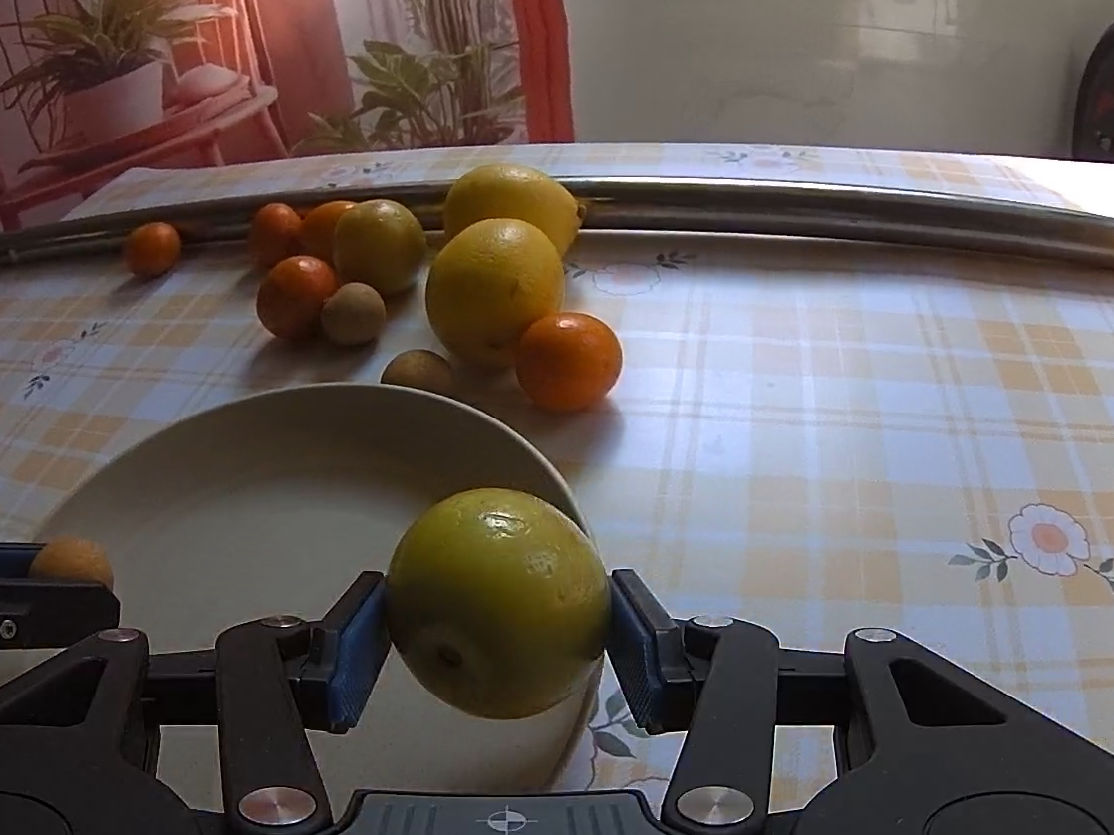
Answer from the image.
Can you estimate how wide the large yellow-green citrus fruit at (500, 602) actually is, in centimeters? About 3.9 cm, judging by the image.
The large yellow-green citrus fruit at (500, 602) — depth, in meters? Estimated at 0.116 m.
